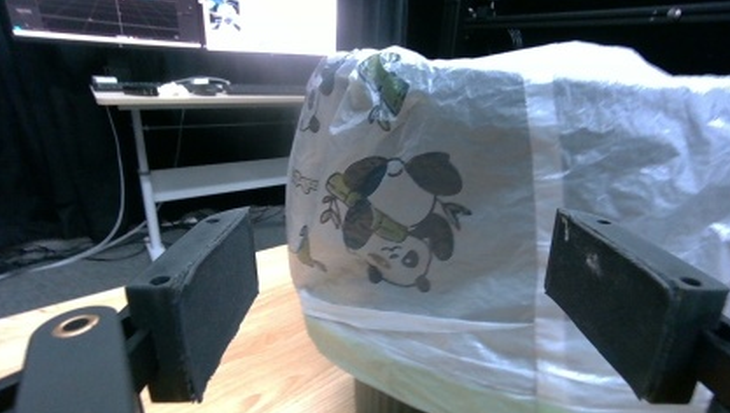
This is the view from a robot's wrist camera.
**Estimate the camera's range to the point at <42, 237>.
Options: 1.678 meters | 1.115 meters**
1.678 meters

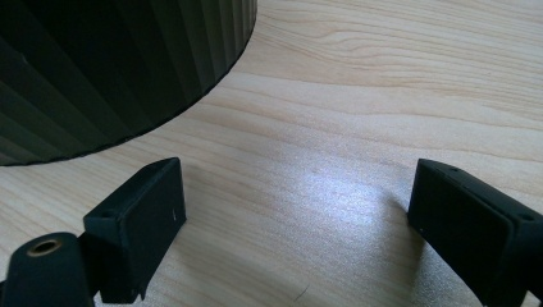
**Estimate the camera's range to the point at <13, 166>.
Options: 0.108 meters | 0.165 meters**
0.108 meters

